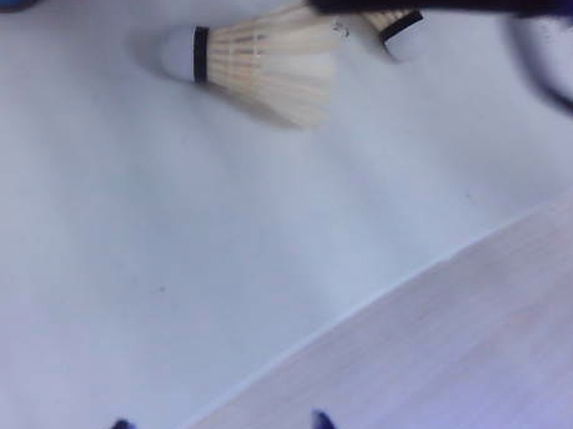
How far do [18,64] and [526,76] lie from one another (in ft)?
1.052

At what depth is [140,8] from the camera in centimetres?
29.8

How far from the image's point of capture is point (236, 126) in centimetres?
29.0

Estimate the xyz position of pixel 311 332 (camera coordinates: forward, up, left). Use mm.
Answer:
(261, -54, -11)

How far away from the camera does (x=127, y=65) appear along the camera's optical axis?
281mm

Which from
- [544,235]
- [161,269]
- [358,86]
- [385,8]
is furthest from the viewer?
[544,235]

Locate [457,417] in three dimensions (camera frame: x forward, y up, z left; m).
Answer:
(0.337, -0.119, -0.100)

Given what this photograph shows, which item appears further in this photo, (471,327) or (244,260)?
(471,327)

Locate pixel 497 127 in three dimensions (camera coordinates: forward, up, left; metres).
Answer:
(0.364, 0.056, -0.135)

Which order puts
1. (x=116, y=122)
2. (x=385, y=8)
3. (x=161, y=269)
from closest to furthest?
(x=385, y=8), (x=161, y=269), (x=116, y=122)

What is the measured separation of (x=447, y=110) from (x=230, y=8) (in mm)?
146

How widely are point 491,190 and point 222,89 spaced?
0.170 m

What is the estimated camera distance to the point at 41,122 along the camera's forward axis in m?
0.252

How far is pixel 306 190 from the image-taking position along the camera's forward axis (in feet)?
0.955

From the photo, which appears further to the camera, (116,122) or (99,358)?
(116,122)

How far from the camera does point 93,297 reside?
0.758 feet

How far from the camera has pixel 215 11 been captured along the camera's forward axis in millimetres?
316

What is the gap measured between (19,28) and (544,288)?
14.30 inches

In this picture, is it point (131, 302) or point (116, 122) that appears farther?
point (116, 122)

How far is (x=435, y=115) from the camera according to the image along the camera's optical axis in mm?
348

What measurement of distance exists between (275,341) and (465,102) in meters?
0.206

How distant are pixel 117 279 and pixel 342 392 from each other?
148mm

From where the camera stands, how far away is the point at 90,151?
0.256 metres
